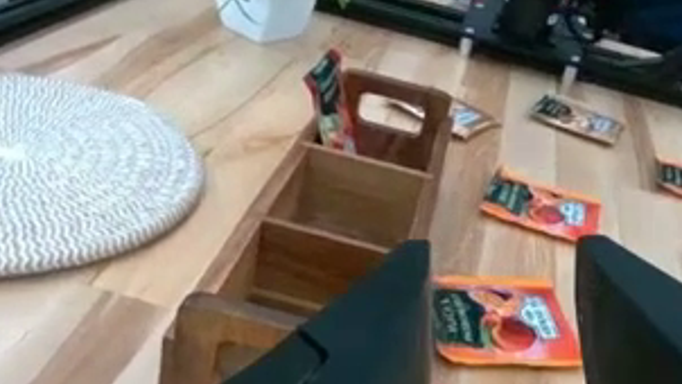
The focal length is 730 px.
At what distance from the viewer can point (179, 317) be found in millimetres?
254

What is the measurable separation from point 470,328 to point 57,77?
332 mm

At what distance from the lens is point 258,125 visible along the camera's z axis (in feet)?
1.677

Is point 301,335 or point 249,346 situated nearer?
point 301,335

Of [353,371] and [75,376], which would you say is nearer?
[353,371]

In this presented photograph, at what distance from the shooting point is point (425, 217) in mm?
354

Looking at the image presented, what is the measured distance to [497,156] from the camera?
52.8cm

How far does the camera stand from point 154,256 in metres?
0.372

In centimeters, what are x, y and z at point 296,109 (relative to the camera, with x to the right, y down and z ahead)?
(-3.0, -6.1, 54.2)

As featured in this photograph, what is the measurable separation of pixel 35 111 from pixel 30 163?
0.058 meters

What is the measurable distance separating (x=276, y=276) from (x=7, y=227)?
0.423 ft

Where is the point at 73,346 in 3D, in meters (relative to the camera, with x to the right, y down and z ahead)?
(-0.106, 0.062, 0.315)

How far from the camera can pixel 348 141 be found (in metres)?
0.428

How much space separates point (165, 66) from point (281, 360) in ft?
1.721

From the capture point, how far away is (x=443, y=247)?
0.418 meters

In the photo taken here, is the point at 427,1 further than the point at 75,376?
Yes

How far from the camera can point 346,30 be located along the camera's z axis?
2.358 feet
